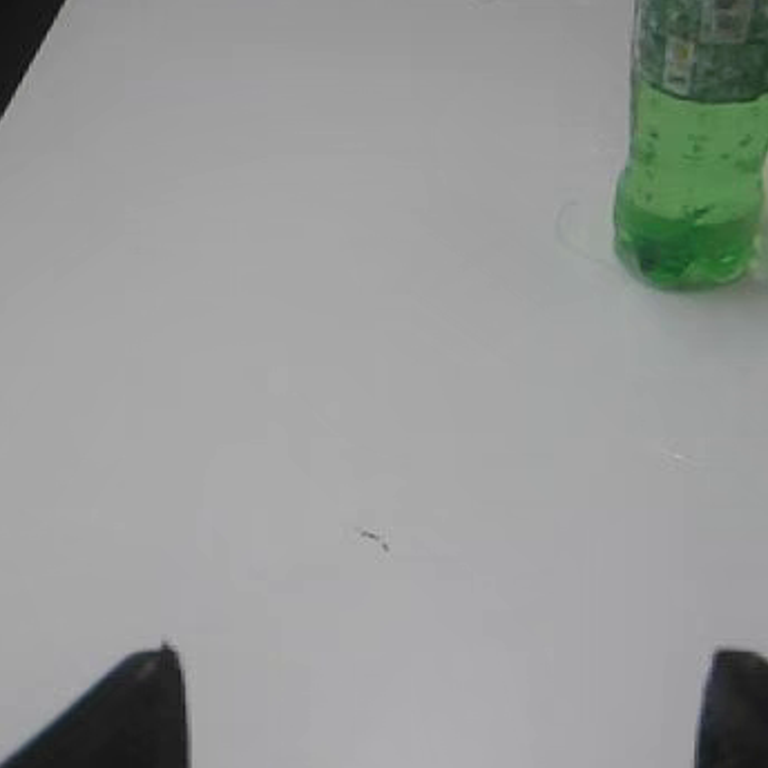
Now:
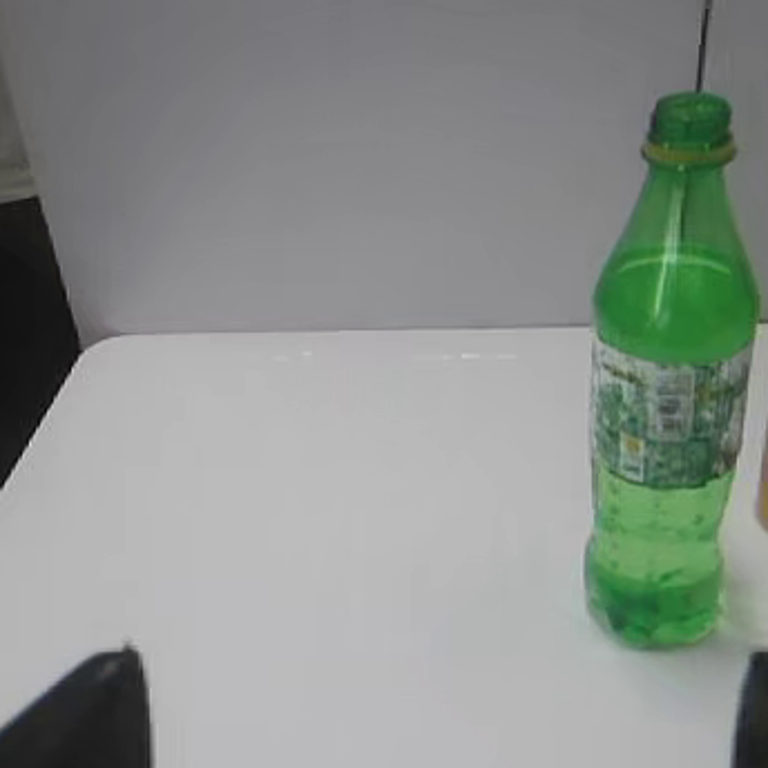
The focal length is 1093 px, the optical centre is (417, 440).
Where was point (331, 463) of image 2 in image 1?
[346, 108]
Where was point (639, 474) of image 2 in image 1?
[685, 86]
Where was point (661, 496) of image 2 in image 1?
[708, 113]
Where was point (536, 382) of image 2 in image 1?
[570, 23]
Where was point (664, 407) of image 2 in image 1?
[720, 1]
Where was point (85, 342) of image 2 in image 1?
out of view
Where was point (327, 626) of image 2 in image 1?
[343, 270]
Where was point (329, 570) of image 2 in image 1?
[344, 216]
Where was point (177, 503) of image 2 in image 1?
[182, 148]
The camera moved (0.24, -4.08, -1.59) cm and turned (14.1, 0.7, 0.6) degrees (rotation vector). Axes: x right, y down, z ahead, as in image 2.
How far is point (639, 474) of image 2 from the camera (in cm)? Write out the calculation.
In image 1: (685, 86)
Lens distortion: small
Without the rotation = (685, 86) rotated by (-14.1, -0.7, -0.6) degrees = (657, 365)
Shift in y = 365 − 474 = -109 px
Pixels from centre = 365 − 440 = -75 px
Depth = (focal length × move down − pixels from centre × move ahead) / shift = (1093 × (-4.08) − (-75) × (-1.59)) / (-109) = (-4459.44 − 119.25) / (-109) = -4578.69 / (-109) = 42.0 cm
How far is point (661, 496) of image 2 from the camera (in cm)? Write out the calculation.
In image 1: (708, 113)
Lens distortion: small
Without the rotation = (708, 113) rotated by (-14.1, -0.7, -0.6) degrees = (680, 389)
Shift in y = 389 − 496 = -107 px
Pixels from centre = 389 − 440 = -51 px
Depth = (focal length × move down − pixels from centre × move ahead) / shift = (1093 × (-4.08) − (-51) × (-1.59)) / (-107) = (-4459.44 − 81.09) / (-107) = -4540.53 / (-107) = 42.4 cm
